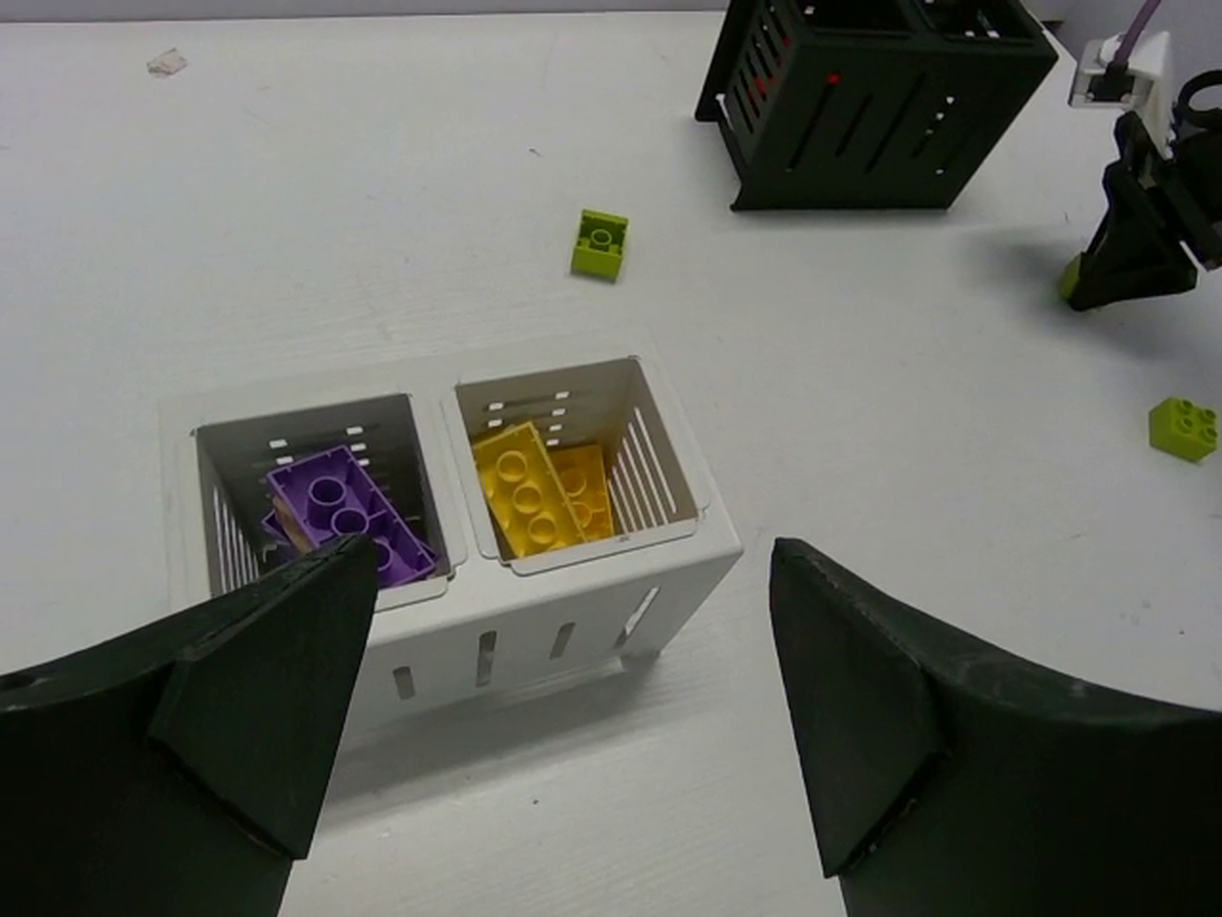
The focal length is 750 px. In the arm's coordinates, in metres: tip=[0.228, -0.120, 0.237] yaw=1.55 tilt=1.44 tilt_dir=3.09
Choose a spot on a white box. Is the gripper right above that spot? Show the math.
White box: pixel (493, 621)
Where the gripper would land: (492, 759)
Gap right in the image: about -0.009 m
Gap up in the image: about 0.022 m
Image right, in the arm's axes = (cos(yaw), sin(yaw)) = (cos(1.55), sin(1.55)) = (0.021, 1.000)
Image up, in the arm's axes = (-sin(yaw), cos(yaw)) = (-1.000, 0.021)
Move = gap right * image right + gap up * image up = -0.009 * (0.021, 1.000) + 0.022 * (-1.000, 0.021) = (-0.022, -0.009) m
Goal = tip + move = (0.228, -0.120) + (-0.022, -0.009) = (0.206, -0.129) m
Distance to move = sqrt((-0.022)^2 + (-0.009)^2) = 0.024 m
Lined up (within 0.02 m)? 0.024 >= 0.02, so no
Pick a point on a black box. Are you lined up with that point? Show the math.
Black box: pixel (846, 104)
Where the gripper would land: (492, 759)
Gap right in the image: about 0.192 m
Gap up in the image: about 0.388 m
Image right, in the arm's axes = (cos(yaw), sin(yaw)) = (cos(1.55), sin(1.55)) = (0.021, 1.000)
Image up, in the arm's axes = (-sin(yaw), cos(yaw)) = (-1.000, 0.021)
Move = gap right * image right + gap up * image up = 0.192 * (0.021, 1.000) + 0.388 * (-1.000, 0.021) = (-0.384, 0.200) m
Goal = tip + move = (0.228, -0.120) + (-0.384, 0.200) = (-0.156, 0.080) m
Distance to move = sqrt((-0.384)^2 + 0.200^2) = 0.433 m
Lined up (within 0.02 m)? 0.433 >= 0.02, so no
